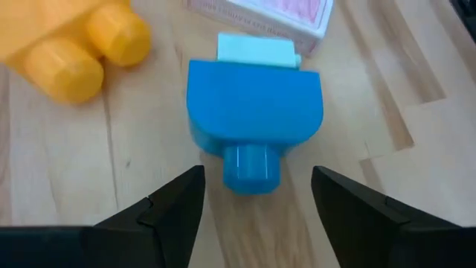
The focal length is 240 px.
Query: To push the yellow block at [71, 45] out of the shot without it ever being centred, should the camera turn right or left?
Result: right
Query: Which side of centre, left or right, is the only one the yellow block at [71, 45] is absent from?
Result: right
